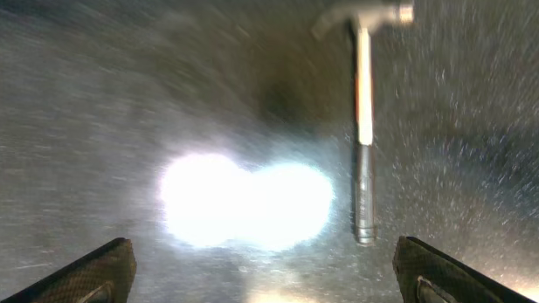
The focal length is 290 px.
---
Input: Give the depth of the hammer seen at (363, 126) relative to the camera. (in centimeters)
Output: It's roughly 22.8 centimeters from the lens.
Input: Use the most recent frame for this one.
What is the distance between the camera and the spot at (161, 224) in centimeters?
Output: Maybe 24.3 centimeters.
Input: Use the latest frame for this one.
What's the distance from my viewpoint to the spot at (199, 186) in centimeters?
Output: 23.8 centimeters.
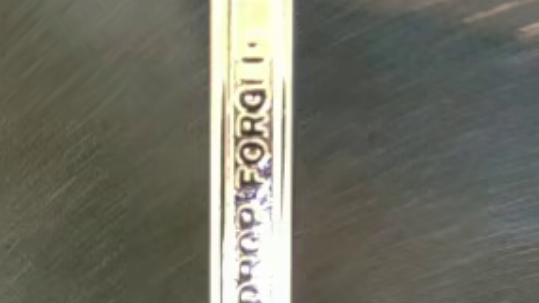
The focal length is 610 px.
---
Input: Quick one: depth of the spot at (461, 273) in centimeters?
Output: 28.7 centimeters.
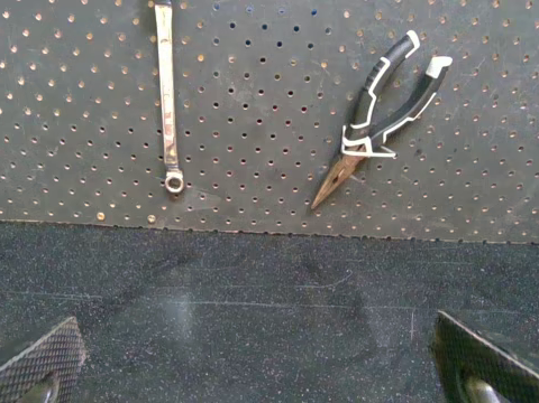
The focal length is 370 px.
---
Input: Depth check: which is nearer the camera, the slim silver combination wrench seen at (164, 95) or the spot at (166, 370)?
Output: I'd say the spot at (166, 370).
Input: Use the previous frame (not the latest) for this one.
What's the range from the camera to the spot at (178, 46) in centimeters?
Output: About 34.7 centimeters from the camera.
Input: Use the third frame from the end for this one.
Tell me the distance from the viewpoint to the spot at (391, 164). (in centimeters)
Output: Depth: 23.4 centimeters.
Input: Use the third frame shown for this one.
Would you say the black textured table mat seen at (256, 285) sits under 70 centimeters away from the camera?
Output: yes
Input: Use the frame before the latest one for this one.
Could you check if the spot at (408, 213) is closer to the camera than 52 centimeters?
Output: yes
